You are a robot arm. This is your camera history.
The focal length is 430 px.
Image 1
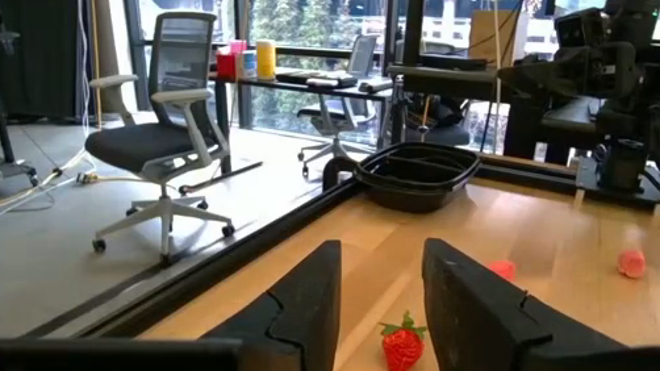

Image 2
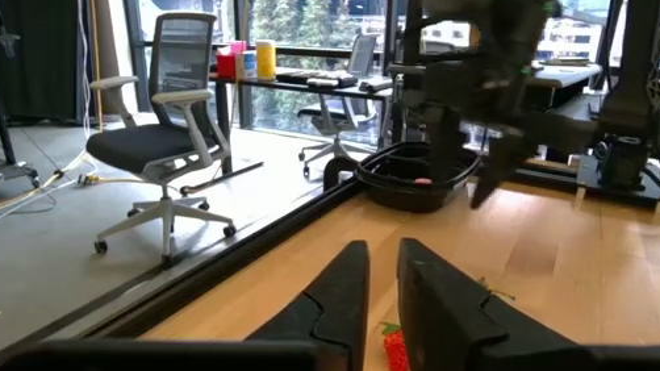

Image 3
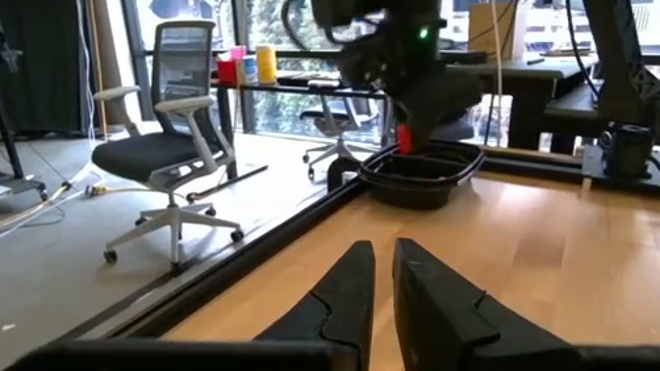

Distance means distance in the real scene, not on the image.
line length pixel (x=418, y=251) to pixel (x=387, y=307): 0.296m
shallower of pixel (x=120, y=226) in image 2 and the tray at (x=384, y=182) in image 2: the tray at (x=384, y=182) in image 2
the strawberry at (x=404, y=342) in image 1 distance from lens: 0.306m
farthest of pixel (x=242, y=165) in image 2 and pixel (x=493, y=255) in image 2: pixel (x=242, y=165) in image 2
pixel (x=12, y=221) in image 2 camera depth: 2.299m
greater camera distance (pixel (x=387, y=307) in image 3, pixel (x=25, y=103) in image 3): pixel (x=25, y=103) in image 3
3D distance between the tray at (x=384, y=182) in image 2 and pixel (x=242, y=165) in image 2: 2.654m
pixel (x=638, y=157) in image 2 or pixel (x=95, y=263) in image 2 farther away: pixel (x=95, y=263) in image 2
